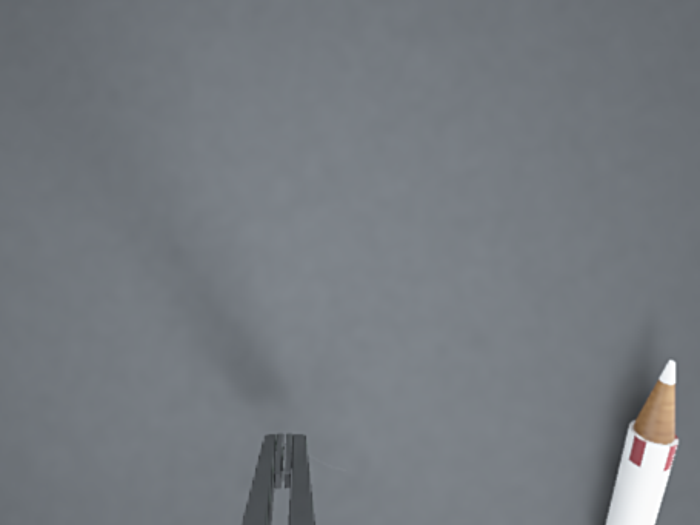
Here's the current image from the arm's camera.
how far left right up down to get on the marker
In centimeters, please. right 14.4, down 2.1
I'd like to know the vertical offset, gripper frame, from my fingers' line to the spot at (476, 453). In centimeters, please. down 1.8
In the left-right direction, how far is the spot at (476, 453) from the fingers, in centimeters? right 8.0
